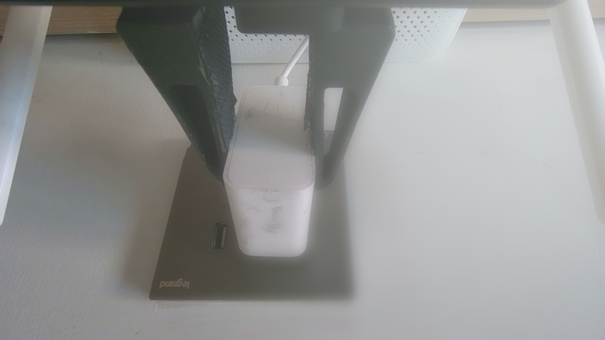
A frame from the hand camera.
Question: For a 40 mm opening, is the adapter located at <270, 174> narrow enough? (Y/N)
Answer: Y.

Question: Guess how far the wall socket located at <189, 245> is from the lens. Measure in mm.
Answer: About 144 mm.

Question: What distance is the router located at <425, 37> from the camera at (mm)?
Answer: About 202 mm.

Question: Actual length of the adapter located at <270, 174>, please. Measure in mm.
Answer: About 71 mm.

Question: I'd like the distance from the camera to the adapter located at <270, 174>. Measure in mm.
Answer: About 101 mm.

